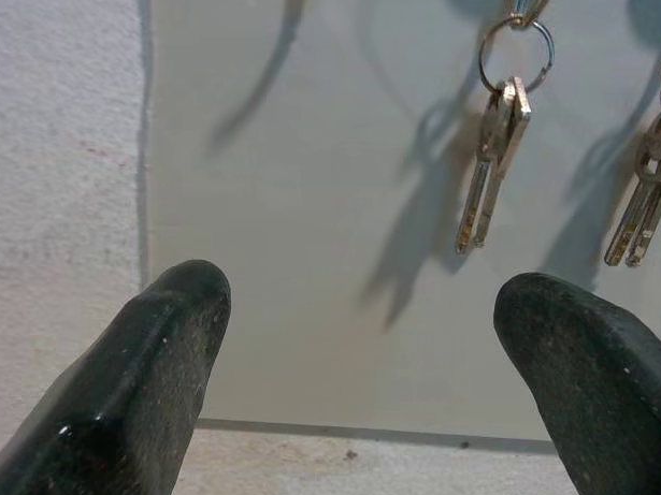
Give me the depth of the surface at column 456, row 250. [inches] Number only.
6.5
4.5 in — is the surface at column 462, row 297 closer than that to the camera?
No.
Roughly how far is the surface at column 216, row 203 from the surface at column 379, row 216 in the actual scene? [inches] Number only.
2.3
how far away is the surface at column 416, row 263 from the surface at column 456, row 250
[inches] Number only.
0.6
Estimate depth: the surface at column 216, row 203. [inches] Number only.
6.2
